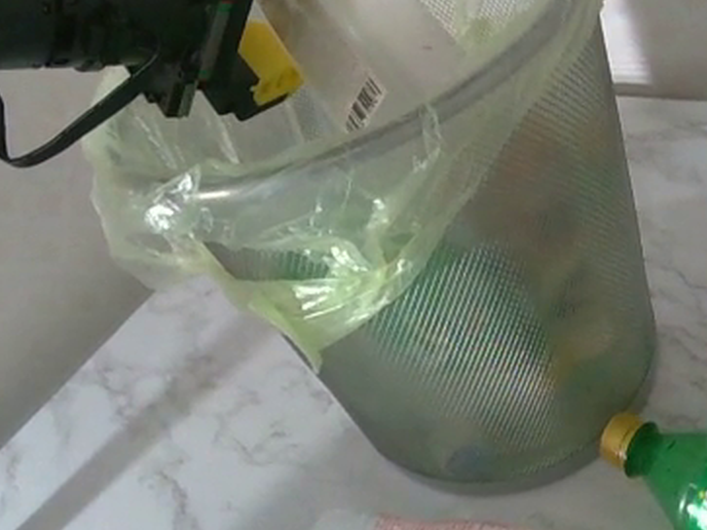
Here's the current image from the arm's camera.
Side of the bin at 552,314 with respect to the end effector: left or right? right
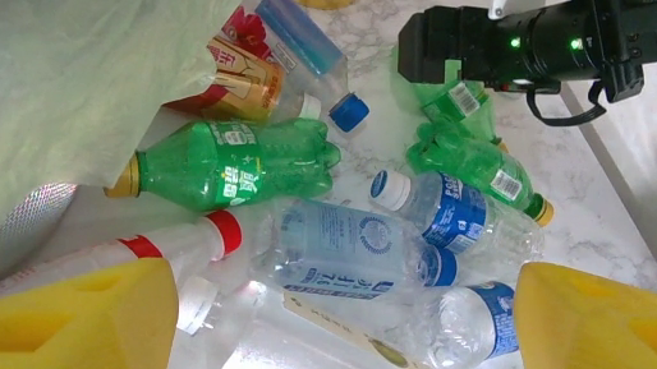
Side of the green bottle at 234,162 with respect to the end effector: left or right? left
